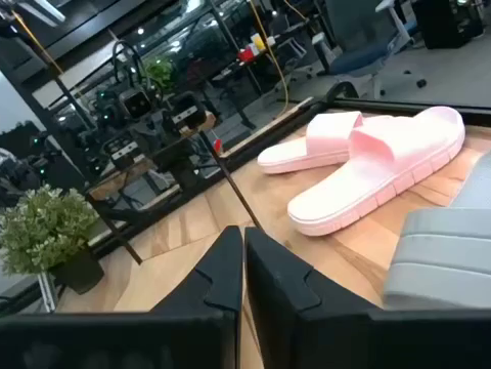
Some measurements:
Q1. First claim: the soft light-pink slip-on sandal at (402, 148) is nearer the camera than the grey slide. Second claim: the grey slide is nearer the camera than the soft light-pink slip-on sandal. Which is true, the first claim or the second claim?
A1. the second claim

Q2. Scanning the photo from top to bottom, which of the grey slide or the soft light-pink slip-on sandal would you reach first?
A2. the soft light-pink slip-on sandal

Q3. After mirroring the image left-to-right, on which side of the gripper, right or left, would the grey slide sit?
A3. left

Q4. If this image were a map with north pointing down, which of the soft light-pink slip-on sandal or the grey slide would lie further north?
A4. the grey slide

